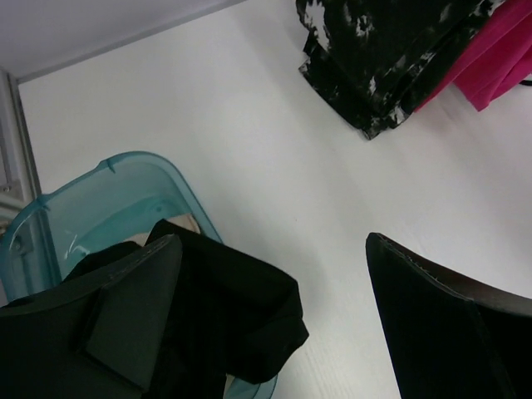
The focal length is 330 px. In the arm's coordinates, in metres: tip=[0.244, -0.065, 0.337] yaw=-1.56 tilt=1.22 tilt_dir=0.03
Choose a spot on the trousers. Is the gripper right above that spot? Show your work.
Trousers: at (241, 307)
Going straight down, the gripper lands at: (284, 285)
Error right in the image ≈ -0.047 m
Error up in the image ≈ -0.022 m
Image right, in the arm's axes = (cos(yaw), sin(yaw)) = (cos(-1.56), sin(-1.56)) = (0.011, -1.000)
Image up, in the arm's axes = (-sin(yaw), cos(yaw)) = (1.000, 0.011)
Move = error right · image right + error up · image up = -0.047 · (0.011, -1.000) + (-0.022) · (1.000, 0.011) = (-0.023, 0.047) m
Target = tip + move = (0.244, -0.065) + (-0.023, 0.047) = (0.221, -0.018) m
Distance to move = √((-0.023)² + 0.047²) = 0.052 m
Lined up (within 0.02 m)? 0.052 ≥ 0.02, so no
